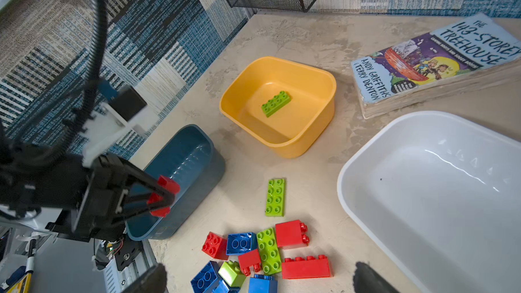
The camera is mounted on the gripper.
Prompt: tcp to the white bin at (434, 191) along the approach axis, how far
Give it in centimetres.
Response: The white bin at (434, 191): 15.7 centimetres.

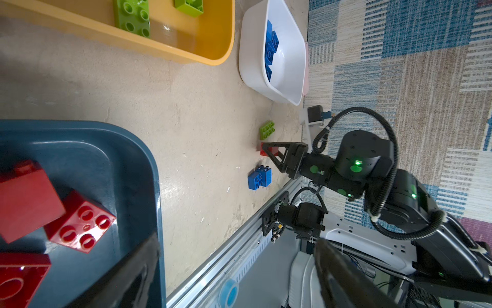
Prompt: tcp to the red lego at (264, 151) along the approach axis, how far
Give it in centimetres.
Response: The red lego at (264, 151): 33.4 centimetres.

